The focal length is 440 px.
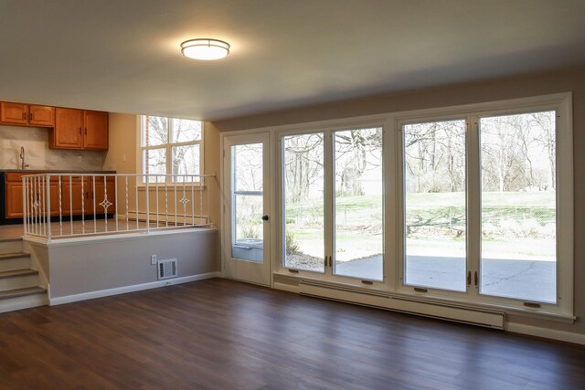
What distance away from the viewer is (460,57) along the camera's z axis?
3178mm

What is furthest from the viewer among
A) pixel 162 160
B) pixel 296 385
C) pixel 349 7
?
pixel 162 160

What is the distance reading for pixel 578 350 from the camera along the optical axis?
10.9ft

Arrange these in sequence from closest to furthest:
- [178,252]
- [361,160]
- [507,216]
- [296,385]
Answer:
[296,385]
[507,216]
[361,160]
[178,252]

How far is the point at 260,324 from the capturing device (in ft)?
13.1

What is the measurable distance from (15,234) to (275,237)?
3.46m

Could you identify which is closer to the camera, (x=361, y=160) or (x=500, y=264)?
(x=500, y=264)

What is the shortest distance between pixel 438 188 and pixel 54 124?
6.99 metres

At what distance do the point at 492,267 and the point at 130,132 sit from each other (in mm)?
6562

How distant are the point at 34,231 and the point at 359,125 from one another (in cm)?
429

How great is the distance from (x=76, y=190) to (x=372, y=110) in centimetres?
596

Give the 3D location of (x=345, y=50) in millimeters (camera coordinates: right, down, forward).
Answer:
(357, -980, 3020)

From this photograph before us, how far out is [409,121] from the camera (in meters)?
4.35

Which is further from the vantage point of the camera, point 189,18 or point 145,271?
point 145,271

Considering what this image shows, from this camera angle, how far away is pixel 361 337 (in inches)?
143

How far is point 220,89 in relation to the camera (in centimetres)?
421

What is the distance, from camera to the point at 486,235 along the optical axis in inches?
155

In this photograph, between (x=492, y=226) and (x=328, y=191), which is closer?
(x=492, y=226)

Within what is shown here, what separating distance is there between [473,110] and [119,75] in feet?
9.96

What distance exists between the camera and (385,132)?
4.52 meters

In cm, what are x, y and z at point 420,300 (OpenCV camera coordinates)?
(122, 102, 427)

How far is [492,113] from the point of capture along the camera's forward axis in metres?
3.86

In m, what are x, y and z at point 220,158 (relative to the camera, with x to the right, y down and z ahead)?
(-1.00, -0.51, 6.17)
